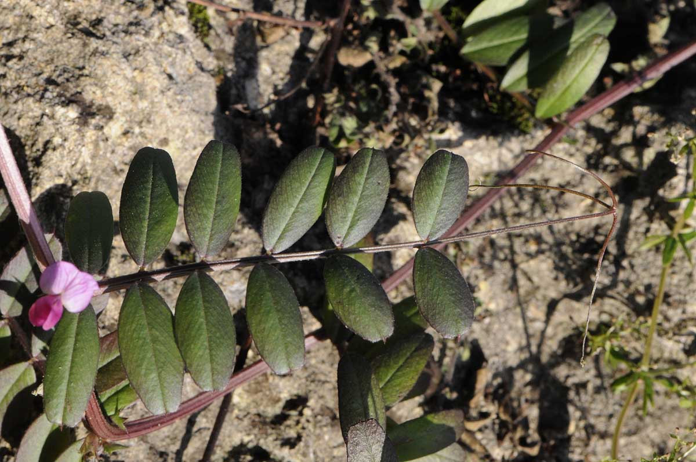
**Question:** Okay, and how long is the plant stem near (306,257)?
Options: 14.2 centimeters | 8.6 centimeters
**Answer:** 8.6 centimeters

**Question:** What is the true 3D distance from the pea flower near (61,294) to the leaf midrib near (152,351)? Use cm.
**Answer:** 1.7 centimeters.

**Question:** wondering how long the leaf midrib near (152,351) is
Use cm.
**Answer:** 2.0 centimeters.

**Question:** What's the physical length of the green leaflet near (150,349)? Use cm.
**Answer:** 2.1 centimeters.

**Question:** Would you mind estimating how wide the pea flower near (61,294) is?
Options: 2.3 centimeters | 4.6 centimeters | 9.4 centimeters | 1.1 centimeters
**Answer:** 1.1 centimeters

